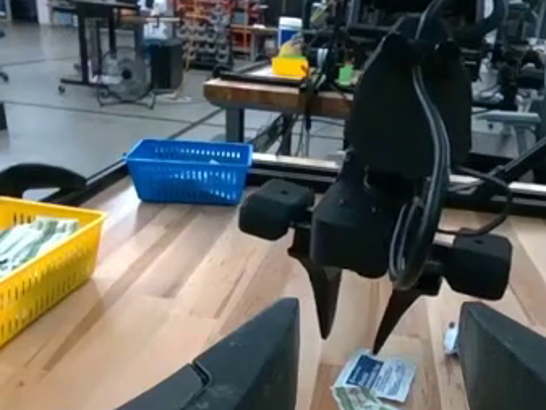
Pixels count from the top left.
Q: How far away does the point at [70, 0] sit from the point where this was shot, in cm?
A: ~439.1 cm
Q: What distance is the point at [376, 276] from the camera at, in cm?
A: ~29.6 cm
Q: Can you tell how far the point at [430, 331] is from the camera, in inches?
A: ~16.9 in
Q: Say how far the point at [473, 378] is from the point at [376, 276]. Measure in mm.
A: ~206 mm
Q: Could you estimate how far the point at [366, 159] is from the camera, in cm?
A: ~26.3 cm
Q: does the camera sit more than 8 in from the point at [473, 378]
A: no
